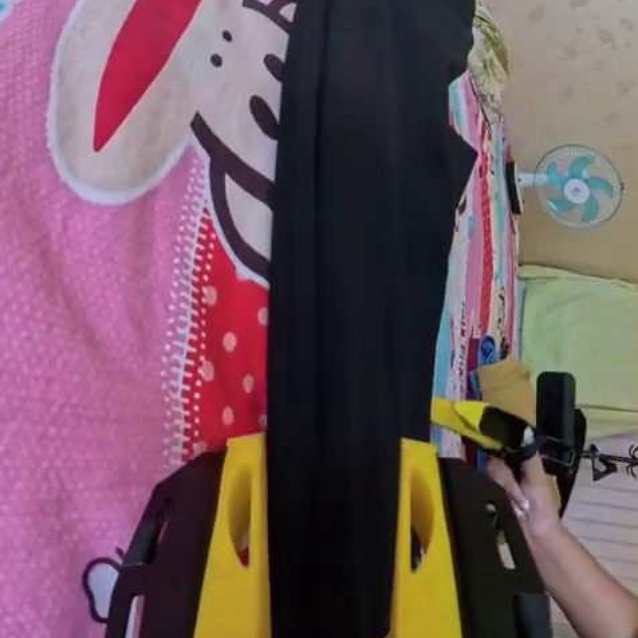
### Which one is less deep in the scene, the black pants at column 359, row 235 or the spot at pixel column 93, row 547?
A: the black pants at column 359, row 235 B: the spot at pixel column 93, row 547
B

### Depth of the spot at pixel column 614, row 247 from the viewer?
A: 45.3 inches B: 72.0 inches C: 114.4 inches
B

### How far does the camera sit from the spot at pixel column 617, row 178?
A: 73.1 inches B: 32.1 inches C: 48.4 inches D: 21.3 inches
C

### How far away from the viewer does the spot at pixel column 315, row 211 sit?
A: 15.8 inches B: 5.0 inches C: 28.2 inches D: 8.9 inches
D

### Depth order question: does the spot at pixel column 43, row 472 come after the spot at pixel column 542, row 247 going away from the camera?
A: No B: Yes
A

